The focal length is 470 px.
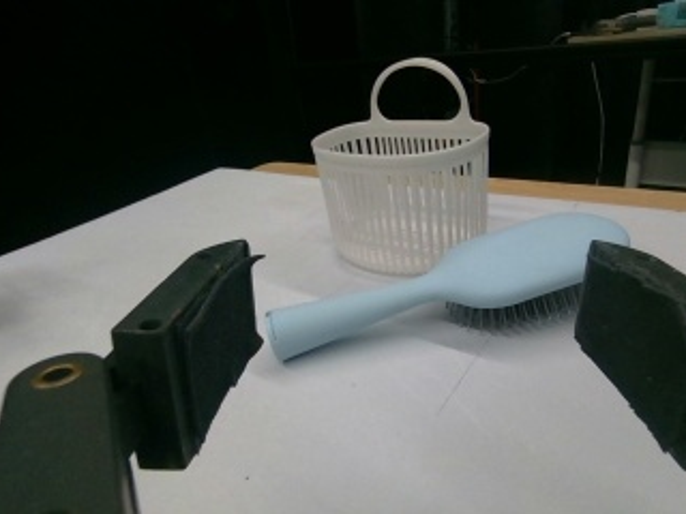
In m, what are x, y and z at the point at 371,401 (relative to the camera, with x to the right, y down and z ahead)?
(0.015, 0.075, 0.240)

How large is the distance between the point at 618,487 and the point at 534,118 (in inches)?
64.35

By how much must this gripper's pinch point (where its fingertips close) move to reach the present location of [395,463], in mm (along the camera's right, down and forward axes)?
(6, 85, 92)

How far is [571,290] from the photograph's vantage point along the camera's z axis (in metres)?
0.29

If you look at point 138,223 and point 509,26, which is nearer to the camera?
point 138,223

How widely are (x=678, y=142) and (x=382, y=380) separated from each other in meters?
1.57

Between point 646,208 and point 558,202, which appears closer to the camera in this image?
point 646,208

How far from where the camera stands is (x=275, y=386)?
0.26 m

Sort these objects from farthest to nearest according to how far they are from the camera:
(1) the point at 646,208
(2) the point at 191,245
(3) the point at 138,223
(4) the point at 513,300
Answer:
(3) the point at 138,223 > (2) the point at 191,245 > (1) the point at 646,208 > (4) the point at 513,300

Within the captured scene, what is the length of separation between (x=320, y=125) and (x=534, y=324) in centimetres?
131.2

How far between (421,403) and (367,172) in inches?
6.02

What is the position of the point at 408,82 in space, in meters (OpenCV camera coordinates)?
(0.223, -0.592, 1.563)

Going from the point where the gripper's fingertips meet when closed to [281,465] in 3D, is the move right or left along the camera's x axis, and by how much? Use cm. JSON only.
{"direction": "left", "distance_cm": 4.5}

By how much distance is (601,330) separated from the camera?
0.294ft

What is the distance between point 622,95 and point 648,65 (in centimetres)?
11.2

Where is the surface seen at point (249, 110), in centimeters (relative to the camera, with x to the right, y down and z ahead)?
(-24.1, -38.4, 124.0)

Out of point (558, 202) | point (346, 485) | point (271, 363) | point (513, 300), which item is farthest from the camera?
point (558, 202)

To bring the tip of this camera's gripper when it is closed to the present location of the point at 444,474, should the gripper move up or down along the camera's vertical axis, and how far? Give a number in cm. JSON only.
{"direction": "down", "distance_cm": 8.6}

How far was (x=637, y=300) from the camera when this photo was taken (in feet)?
0.26

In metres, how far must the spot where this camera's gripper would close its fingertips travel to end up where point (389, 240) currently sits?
0.22

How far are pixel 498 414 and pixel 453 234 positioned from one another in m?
0.14

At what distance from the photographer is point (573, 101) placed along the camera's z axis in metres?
1.48

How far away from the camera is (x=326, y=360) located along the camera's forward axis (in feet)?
0.90

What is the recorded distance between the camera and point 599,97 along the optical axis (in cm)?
141.5

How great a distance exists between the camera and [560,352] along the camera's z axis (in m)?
0.25

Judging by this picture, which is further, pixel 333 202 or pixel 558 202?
pixel 558 202

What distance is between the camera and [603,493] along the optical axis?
173 millimetres
